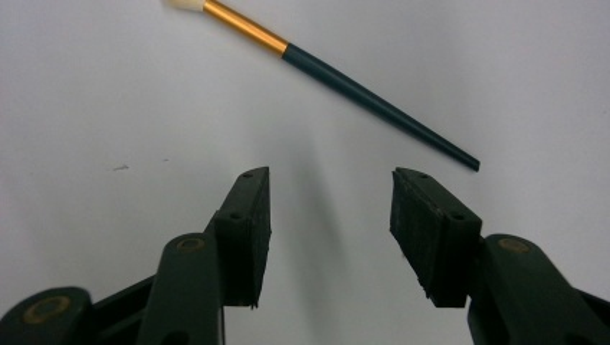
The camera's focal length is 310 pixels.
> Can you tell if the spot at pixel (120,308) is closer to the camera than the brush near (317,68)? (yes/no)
yes
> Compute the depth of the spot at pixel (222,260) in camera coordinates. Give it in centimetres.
about 7.0 cm
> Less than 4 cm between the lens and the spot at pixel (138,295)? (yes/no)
no
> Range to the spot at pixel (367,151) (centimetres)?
about 14.2 cm
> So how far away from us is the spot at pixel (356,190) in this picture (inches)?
about 5.7 in
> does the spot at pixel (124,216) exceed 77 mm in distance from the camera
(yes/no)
yes
